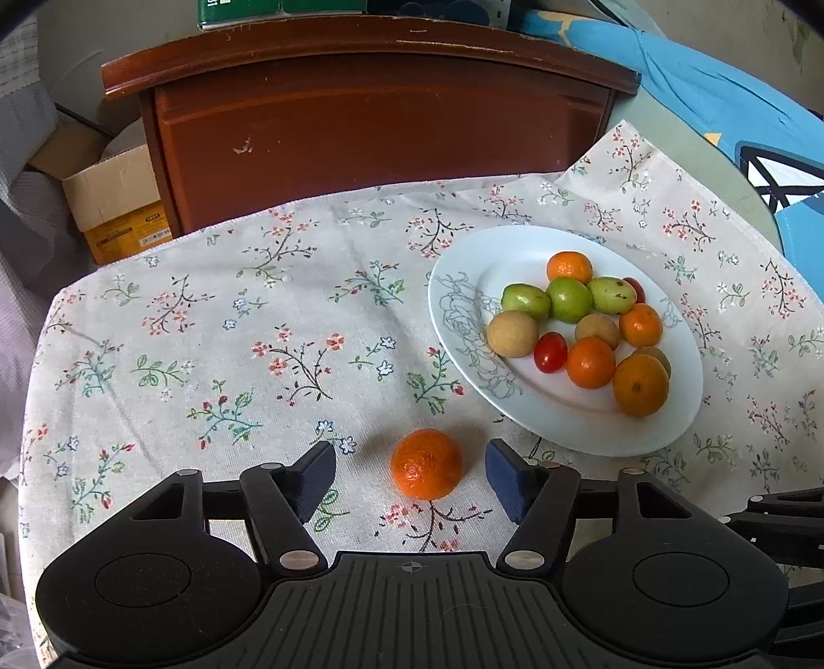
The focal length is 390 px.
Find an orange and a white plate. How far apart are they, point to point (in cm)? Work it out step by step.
Orange: pixel (426, 464), depth ≈ 15.0 cm
White plate: pixel (464, 268), depth ≈ 25.5 cm
Difference across the image ≈ 10.7 cm
Depth difference = 25.5 − 15.0 = 10.5 cm
Straight-line distance = √(difference across the image² + depth difference²) = √(10.7² + 10.5²) = 15.0 cm
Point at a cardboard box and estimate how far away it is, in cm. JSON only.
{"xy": [114, 201], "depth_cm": 29.7}
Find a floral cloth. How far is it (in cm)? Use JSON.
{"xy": [232, 335], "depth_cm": 21.6}
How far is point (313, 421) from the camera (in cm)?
18.7
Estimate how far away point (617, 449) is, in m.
0.174
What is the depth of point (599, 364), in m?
0.194
